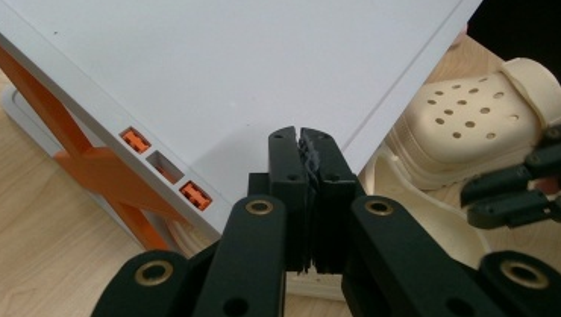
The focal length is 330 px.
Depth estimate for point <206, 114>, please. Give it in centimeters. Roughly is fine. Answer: 12 centimeters
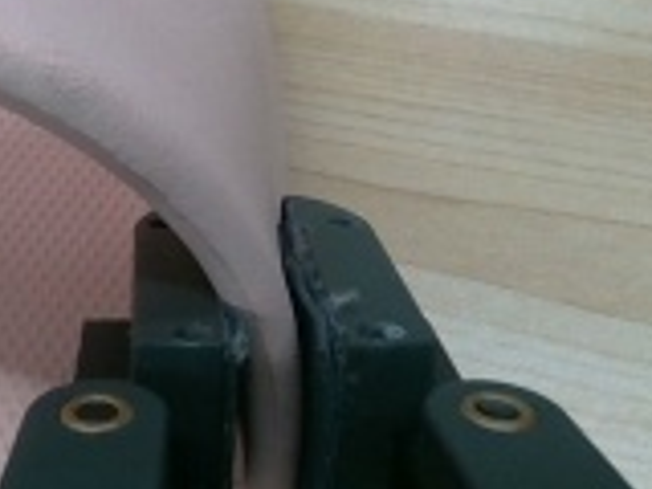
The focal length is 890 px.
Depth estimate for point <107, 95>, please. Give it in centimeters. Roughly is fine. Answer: 7 centimeters
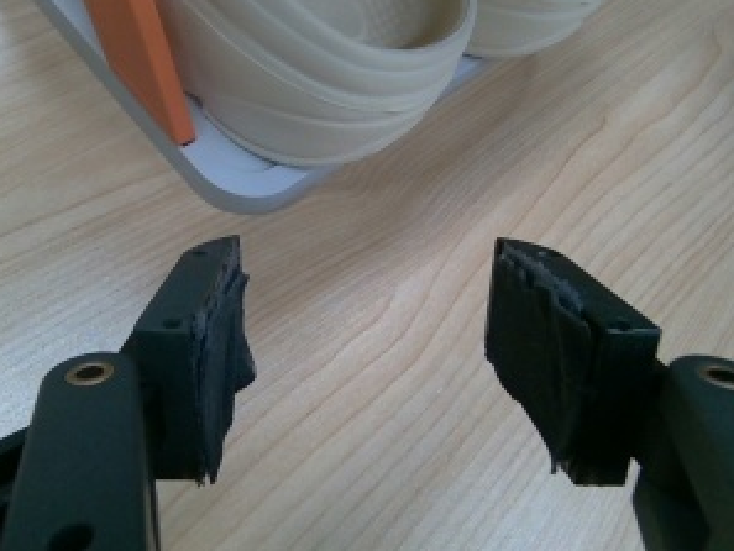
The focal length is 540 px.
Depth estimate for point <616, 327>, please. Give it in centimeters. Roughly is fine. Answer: 7 centimeters
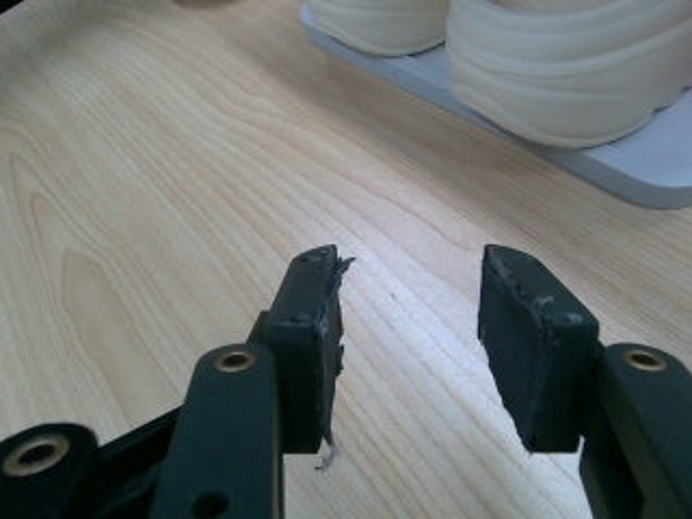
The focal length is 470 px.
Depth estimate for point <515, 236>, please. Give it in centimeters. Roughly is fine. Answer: 18 centimeters
